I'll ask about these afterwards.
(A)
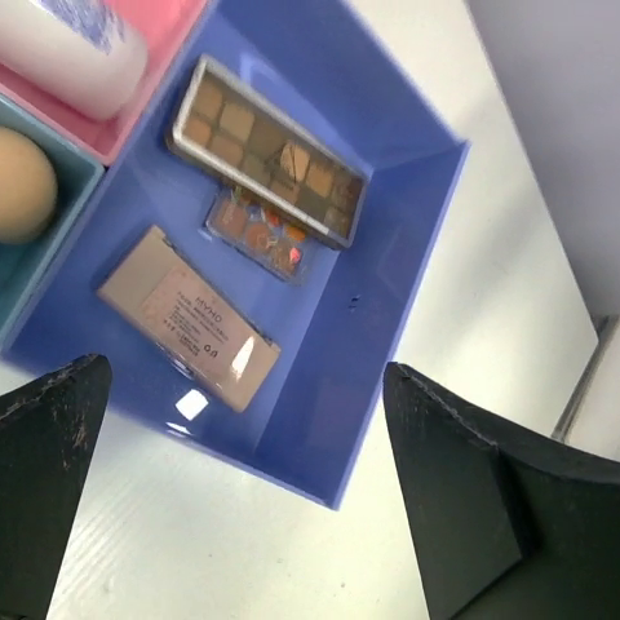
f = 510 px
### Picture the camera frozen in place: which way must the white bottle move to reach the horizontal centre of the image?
right

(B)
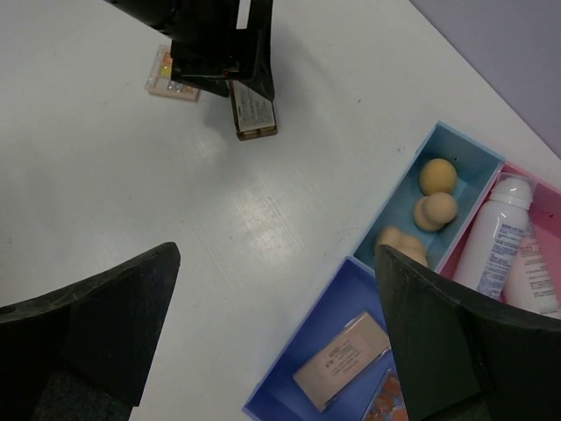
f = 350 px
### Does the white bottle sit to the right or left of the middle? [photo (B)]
right

